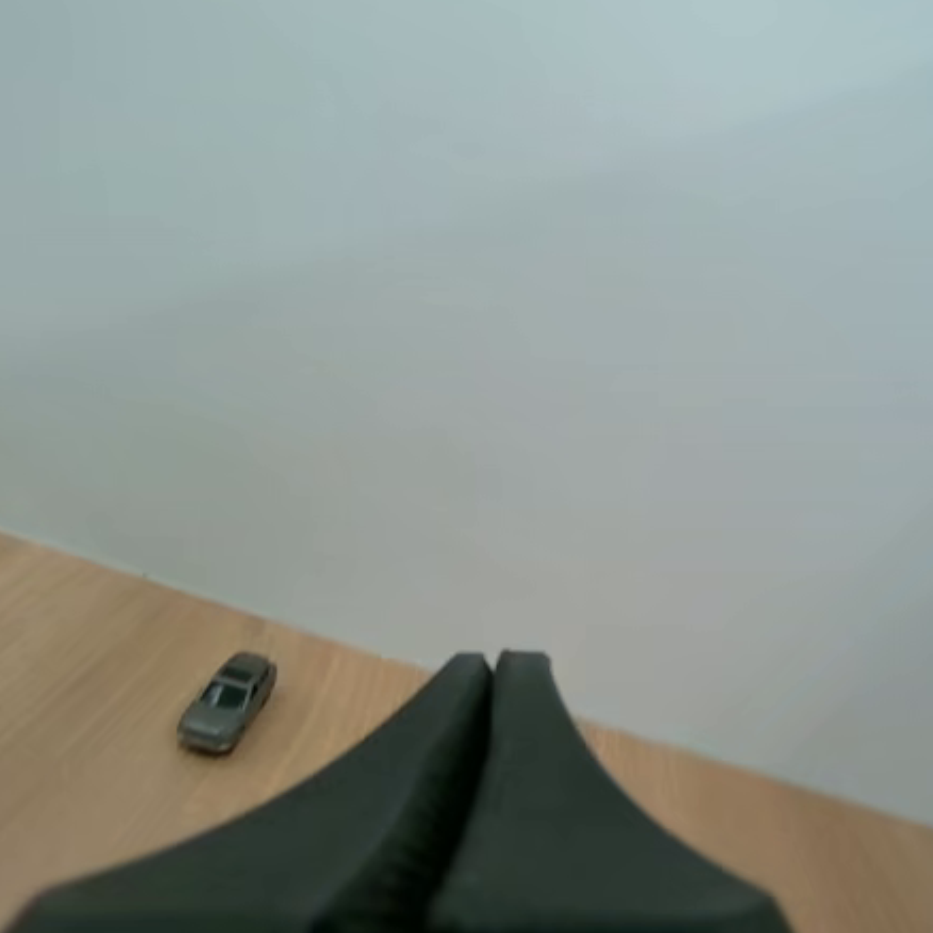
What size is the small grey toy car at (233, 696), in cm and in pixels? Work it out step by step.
Actual size ≈ 5.6 cm
Edges: (194, 749), (263, 657)
Size in pixels = sqrt((263 - 194)^2 + (749 - 657)^2) = 115 px
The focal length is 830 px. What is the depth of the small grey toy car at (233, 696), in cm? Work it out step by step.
Depth = focal length * actual size / size in pixels = 830 * 5.6 / 115 = 40.4 cm
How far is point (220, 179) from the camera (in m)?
0.421
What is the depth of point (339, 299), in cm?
44.0
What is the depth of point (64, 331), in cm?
44.1
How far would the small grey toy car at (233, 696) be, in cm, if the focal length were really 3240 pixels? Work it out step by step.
Depth = focal length * actual size / size in pixels = 3240 * 5.6 / 115 = 157.8 cm
